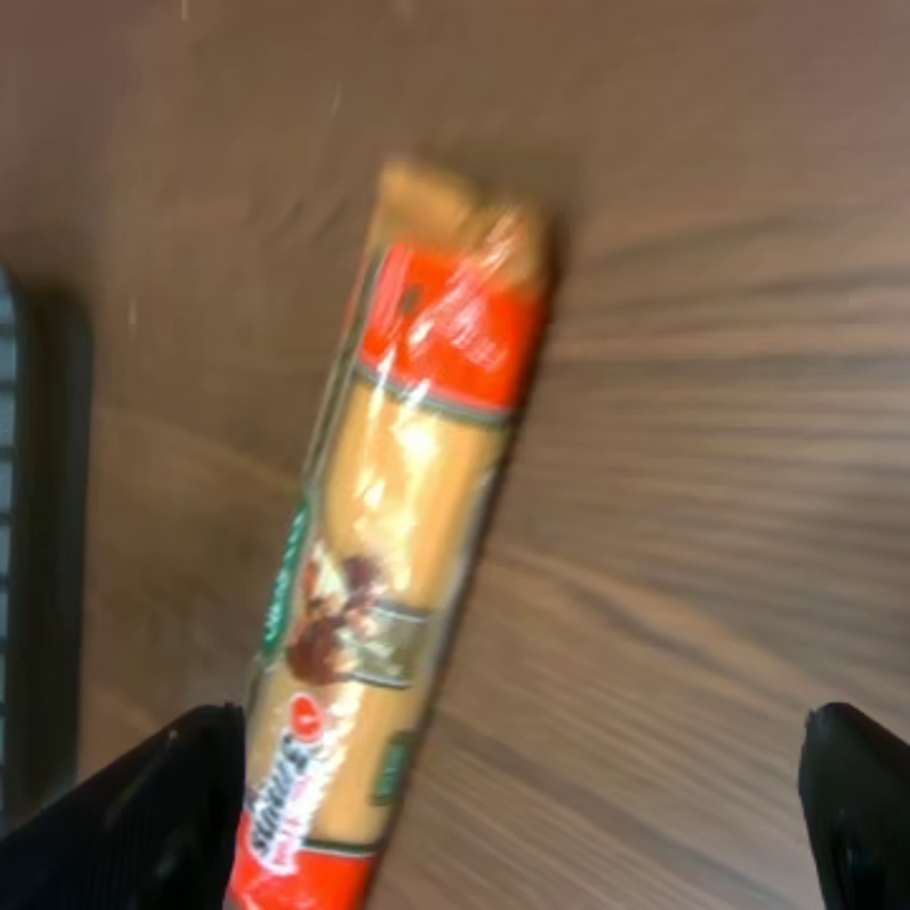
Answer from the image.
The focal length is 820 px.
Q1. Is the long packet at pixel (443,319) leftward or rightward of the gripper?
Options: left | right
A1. left

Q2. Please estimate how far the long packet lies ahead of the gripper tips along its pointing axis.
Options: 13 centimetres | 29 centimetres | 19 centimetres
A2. 19 centimetres

